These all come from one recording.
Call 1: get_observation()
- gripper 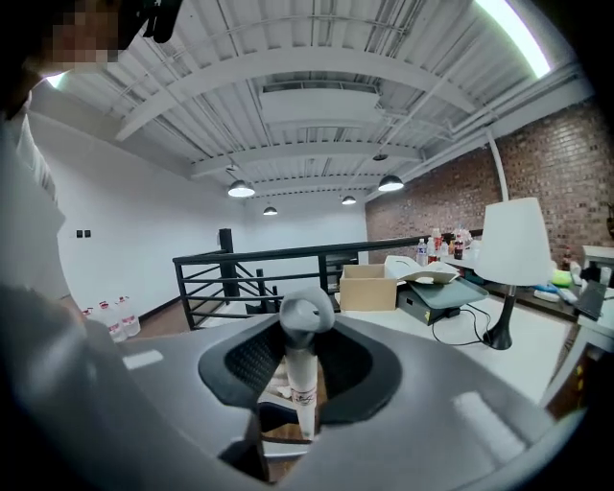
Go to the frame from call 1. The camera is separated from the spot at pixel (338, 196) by 6.1 m.
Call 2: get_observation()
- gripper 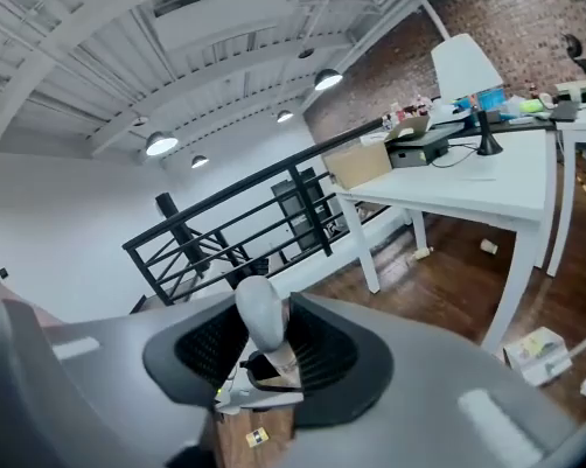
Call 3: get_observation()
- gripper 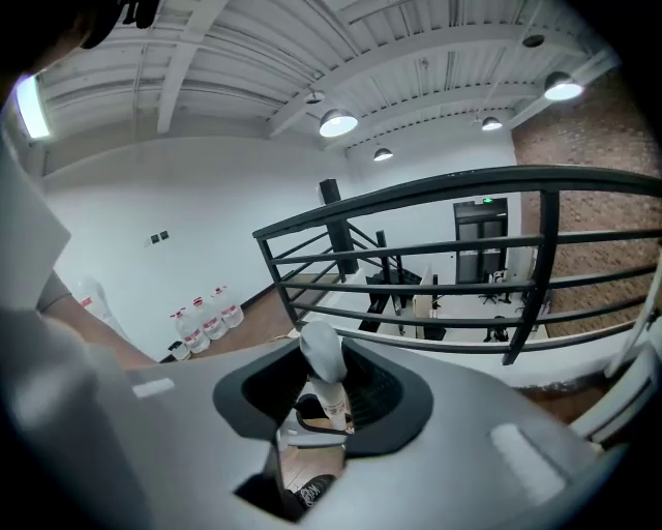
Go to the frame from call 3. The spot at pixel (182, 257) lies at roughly 1.5 m from the camera.
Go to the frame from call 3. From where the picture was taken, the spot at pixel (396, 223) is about 4.9 m away.
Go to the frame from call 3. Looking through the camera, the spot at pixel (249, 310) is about 2.1 m away.
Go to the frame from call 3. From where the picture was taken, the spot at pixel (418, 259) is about 5.0 m away.
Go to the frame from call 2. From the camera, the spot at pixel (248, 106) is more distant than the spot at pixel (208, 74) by 1.9 m.
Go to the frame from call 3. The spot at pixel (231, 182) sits 2.0 m from the camera.
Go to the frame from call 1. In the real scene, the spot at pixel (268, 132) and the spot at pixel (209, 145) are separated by 1.2 m, point to point.
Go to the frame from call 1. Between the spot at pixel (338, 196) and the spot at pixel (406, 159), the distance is 3.5 m.
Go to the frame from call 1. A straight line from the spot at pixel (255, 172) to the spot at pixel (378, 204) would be 4.6 m long.
